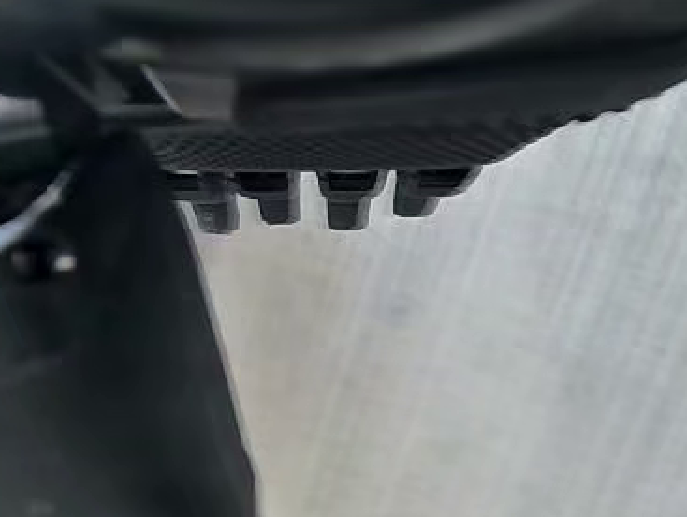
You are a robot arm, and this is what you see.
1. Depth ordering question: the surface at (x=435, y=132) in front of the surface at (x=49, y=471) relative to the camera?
no
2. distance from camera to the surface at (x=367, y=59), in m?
0.058 m
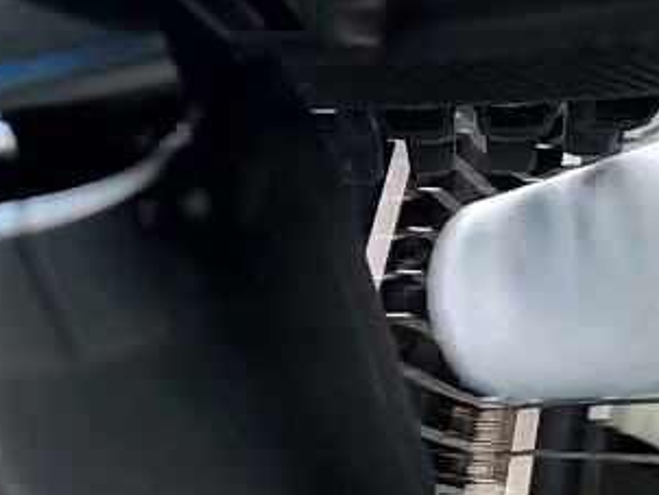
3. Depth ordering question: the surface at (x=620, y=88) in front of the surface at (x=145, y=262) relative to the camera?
no
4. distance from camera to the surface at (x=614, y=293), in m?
0.142 m
